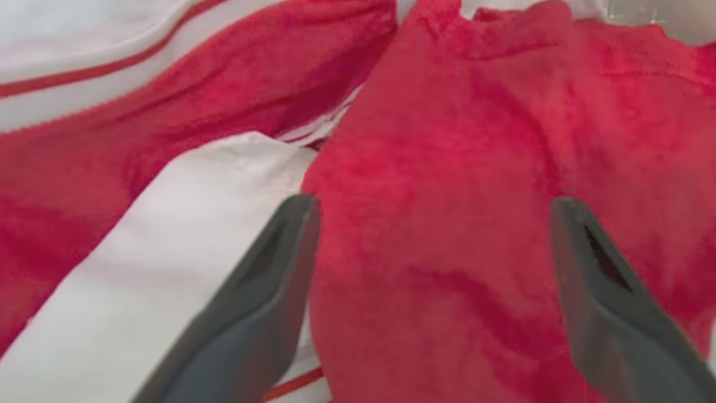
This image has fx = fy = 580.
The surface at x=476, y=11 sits 214 millimeters from the camera.
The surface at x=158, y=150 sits 170 millimeters from the camera.
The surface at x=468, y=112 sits 181 millimeters from the camera.
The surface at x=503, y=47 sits 191 millimeters from the camera.
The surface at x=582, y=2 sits 198 millimeters from the camera.
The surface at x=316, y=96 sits 192 millimeters from the camera.
